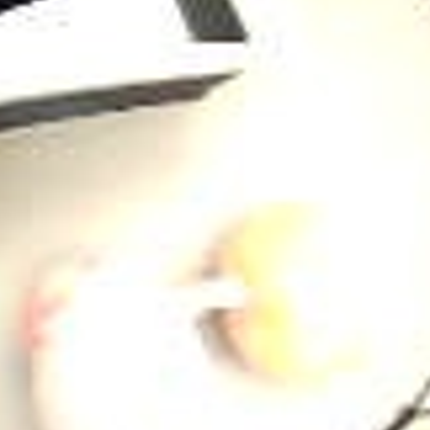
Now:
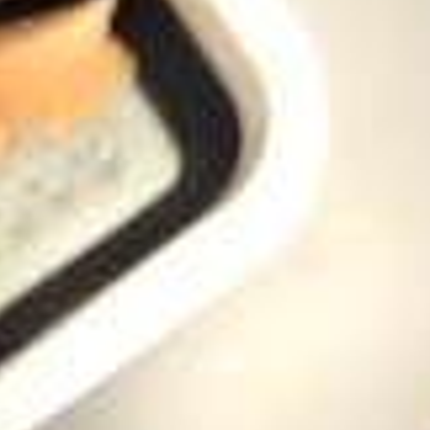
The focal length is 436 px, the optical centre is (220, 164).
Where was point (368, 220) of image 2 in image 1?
[316, 183]
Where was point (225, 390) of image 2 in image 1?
[193, 254]
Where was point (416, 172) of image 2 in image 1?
[355, 169]
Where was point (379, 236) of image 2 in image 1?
[322, 196]
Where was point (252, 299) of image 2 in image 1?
[226, 198]
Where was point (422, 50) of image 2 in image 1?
[371, 103]
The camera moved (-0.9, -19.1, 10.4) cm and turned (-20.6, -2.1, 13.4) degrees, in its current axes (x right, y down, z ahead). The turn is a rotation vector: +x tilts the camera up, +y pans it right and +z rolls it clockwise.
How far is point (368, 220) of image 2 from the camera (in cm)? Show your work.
In image 1: (316, 183)
Lens distortion: too large to triangulate
Depth ~ 29.1 cm
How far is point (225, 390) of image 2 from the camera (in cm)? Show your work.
In image 1: (193, 254)
Lens distortion: too large to triangulate
Depth ~ 24.7 cm
